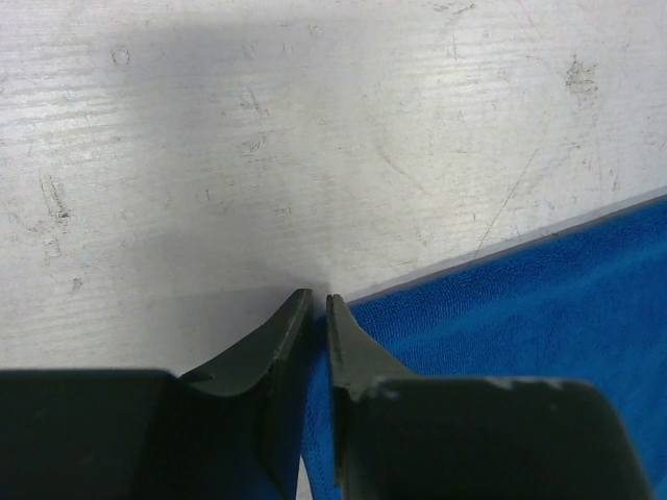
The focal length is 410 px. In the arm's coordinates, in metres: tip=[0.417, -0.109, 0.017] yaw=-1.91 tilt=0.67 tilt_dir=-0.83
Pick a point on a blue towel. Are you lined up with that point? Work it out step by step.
Blue towel: pixel (570, 306)
Where the gripper would land if it went straight down: (313, 296)
Gap right in the picture: about 0.126 m
Gap up in the picture: about -0.020 m
Picture right, in the arm's axes = (cos(yaw), sin(yaw)) = (cos(-1.91), sin(-1.91)) = (-0.333, -0.943)
Picture up, in the arm's axes = (-sin(yaw), cos(yaw)) = (0.943, -0.333)
Move = gap right * picture right + gap up * picture up = 0.126 * (-0.333, -0.943) + (-0.020) * (0.943, -0.333) = (-0.061, -0.112) m
Target = tip + move = (0.417, -0.109) + (-0.061, -0.112) = (0.356, -0.221) m
Length of the move = sqrt((-0.061)^2 + (-0.112)^2) = 0.128 m
Lined up (within 0.02 m)? 0.128 >= 0.02, so no
